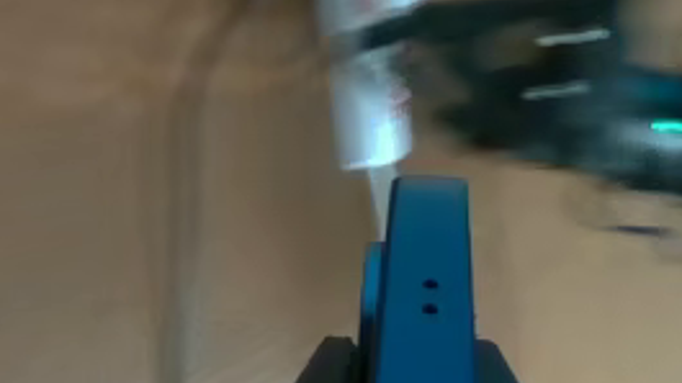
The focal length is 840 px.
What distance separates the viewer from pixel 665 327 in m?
0.960

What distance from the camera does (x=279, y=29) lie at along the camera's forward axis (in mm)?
551

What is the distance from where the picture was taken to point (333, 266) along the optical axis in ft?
1.962

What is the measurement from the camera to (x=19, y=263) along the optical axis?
0.346 m

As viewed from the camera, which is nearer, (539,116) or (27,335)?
(539,116)

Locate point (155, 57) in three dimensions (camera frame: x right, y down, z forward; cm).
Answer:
(-9.3, -6.9, 43.0)

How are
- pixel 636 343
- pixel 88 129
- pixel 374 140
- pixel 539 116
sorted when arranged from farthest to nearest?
1. pixel 636 343
2. pixel 374 140
3. pixel 88 129
4. pixel 539 116

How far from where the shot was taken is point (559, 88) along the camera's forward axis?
0.303 meters

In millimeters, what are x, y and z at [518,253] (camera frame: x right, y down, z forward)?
(220, 75, 1028)

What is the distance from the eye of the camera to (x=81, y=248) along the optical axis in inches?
14.86

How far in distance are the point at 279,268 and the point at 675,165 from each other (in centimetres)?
26.3

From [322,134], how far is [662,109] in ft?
0.972

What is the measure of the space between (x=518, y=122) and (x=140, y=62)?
0.202 metres

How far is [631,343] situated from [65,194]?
78.5 cm

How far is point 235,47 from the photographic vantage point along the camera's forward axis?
1.638 ft

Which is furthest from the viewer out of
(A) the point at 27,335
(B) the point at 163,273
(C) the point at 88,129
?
(B) the point at 163,273

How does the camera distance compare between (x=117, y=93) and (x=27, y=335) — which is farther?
(x=117, y=93)

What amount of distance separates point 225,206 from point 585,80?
0.795 ft

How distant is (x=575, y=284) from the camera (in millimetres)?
1001

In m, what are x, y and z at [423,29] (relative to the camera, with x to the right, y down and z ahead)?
(0.031, -0.061, 0.310)

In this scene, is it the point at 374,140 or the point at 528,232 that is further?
the point at 528,232

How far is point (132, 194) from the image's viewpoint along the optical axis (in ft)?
1.347

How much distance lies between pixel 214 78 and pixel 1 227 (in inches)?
6.67
